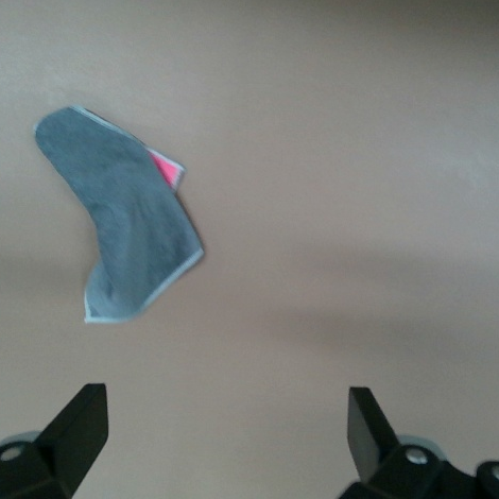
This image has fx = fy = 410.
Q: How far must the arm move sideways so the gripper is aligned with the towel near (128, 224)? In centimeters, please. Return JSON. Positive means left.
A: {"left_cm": 12.7}
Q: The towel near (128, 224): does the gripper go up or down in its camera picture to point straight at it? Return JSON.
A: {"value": "up"}
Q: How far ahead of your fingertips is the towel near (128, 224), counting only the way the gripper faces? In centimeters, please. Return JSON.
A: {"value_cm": 29.0}
